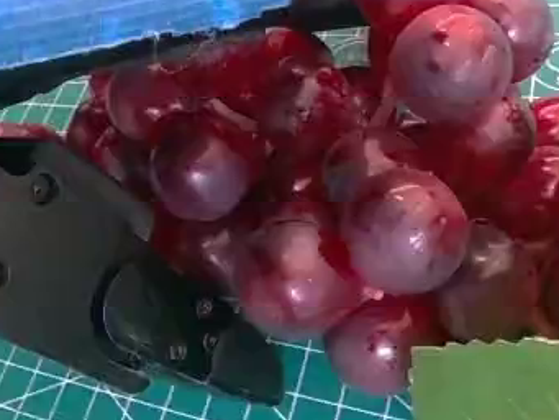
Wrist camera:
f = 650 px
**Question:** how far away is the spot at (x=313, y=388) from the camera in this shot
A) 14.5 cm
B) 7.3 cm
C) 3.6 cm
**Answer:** A) 14.5 cm

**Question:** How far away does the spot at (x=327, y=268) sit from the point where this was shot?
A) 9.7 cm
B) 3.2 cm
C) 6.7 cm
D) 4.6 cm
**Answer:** A) 9.7 cm

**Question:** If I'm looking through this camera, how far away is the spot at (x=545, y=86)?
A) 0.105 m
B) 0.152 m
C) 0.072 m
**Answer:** B) 0.152 m

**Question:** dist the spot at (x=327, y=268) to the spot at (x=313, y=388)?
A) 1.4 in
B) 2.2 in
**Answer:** B) 2.2 in

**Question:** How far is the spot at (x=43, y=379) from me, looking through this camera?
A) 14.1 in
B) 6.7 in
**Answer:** B) 6.7 in

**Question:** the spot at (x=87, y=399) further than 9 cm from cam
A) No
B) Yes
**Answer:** B) Yes

